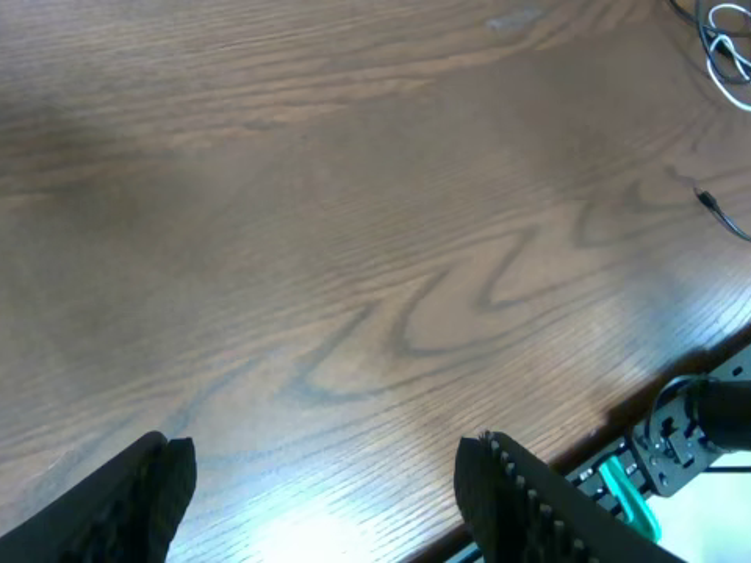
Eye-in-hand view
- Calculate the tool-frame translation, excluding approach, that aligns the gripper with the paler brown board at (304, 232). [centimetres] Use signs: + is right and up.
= (-2.1, -8.5)
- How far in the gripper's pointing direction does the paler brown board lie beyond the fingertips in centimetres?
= 35.0
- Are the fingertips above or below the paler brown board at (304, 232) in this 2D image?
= below
